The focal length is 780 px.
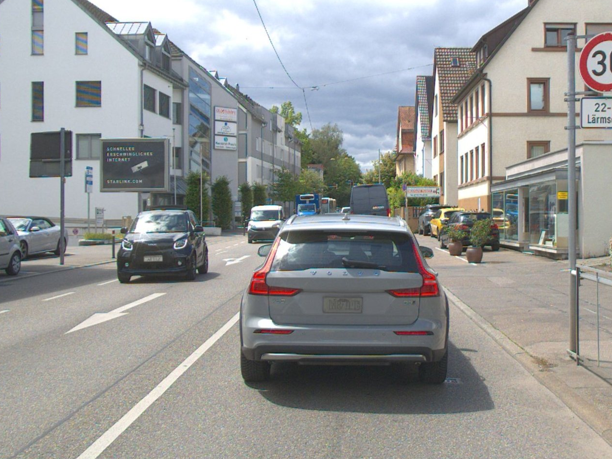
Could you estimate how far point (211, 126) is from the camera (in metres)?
61.7

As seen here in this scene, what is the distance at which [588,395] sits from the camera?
21.2 ft

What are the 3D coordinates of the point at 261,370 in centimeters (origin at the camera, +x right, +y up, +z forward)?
(-37, -114, 678)

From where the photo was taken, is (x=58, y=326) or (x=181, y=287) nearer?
(x=58, y=326)

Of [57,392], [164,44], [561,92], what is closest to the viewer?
[57,392]

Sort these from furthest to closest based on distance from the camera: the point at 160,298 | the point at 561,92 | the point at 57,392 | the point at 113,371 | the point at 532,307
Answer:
the point at 561,92 > the point at 160,298 > the point at 532,307 > the point at 113,371 > the point at 57,392

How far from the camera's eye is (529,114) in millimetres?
36391

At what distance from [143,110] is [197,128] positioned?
14501 millimetres

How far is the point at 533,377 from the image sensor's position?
7344mm

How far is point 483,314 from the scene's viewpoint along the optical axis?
11620 millimetres

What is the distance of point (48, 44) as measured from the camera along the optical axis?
170 ft

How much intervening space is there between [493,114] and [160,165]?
61.4 feet

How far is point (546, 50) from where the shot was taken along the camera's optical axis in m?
36.3

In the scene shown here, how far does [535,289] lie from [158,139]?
141ft

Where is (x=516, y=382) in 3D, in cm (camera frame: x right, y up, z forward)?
(196, -135, 718)

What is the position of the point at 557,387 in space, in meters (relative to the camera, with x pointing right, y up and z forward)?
(2.22, -1.33, 6.83)

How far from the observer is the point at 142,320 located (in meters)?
11.2

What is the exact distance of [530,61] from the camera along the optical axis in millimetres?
36414

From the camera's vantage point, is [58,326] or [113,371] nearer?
[113,371]

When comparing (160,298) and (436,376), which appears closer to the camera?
(436,376)

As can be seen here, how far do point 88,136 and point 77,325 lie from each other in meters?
42.6

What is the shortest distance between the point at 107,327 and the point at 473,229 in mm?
14472

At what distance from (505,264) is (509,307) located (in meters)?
9.50
